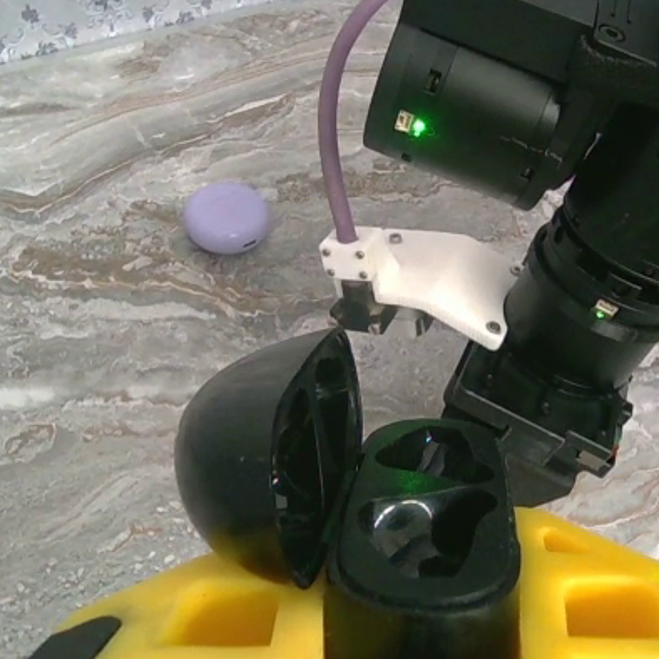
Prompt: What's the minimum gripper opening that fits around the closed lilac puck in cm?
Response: It's about 5 centimeters across.

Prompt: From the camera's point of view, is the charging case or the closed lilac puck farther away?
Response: The closed lilac puck is farther.

